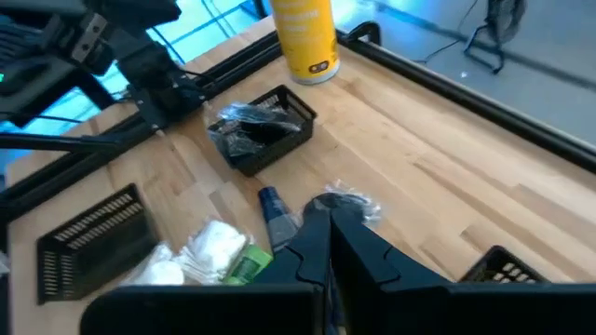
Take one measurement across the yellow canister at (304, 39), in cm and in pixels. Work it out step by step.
Real span ≈ 9.9 cm
Edge pixels: (282, 43), (335, 35)
Span in the image = √((335 - 282)² + (43 - 35)²) = 54 px
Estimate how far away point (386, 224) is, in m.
0.399
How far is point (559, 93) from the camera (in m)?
1.543
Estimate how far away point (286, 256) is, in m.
0.069
